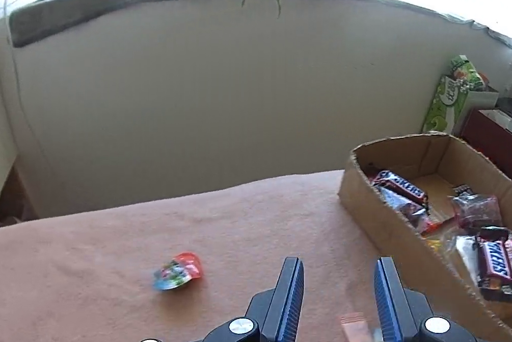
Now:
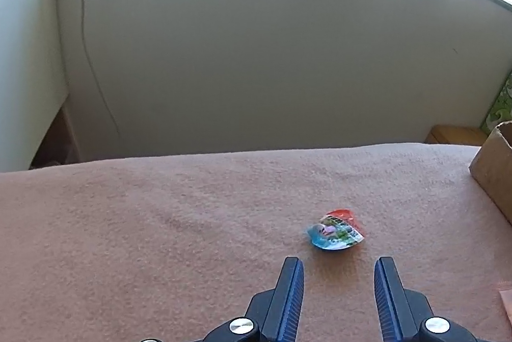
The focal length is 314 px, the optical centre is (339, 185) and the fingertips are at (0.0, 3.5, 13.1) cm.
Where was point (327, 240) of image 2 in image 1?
[163, 281]
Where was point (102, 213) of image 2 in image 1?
[19, 266]
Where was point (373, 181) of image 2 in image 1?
[227, 221]
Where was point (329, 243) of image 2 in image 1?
[164, 284]
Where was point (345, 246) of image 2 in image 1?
[174, 286]
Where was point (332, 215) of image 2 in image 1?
[175, 259]
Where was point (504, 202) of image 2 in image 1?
[369, 228]
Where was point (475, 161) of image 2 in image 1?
[341, 187]
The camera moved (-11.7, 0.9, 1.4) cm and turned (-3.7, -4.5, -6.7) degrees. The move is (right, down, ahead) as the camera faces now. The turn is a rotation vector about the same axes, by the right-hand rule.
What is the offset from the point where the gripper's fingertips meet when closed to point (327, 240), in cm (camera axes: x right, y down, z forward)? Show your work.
Same point in image 1: (163, 281)
Lens distortion: too large to triangulate
Depth ≈ 20.4 cm
Right of the camera = (x − centre x) × depth / focal length = (327 − 339) × 20.4 / 314 = -0.8 cm
Down from the camera = (y − centre y) × depth / focal length = (240 − 185) × 20.4 / 314 = 3.6 cm
From the fingertips = (right, down, depth) − fingertips = (-0.8, 3.6, 20.4) − (0.0, 3.5, 13.1) = (-0.8, 0.1, 7.3) cm
Between the fingers? no
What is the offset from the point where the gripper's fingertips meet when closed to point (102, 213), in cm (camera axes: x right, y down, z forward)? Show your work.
Same point in image 1: (19, 266)
Lens distortion: too large to triangulate
Depth ≈ 18.3 cm
Right of the camera ≈ -17.6 cm
Down from the camera ≈ 2.1 cm
From the fingertips = (right, down, depth) − fingertips = (-17.6, 2.1, 18.3) − (0.0, 3.5, 13.1) = (-17.6, -1.4, 5.2) cm
Between the fingers? no
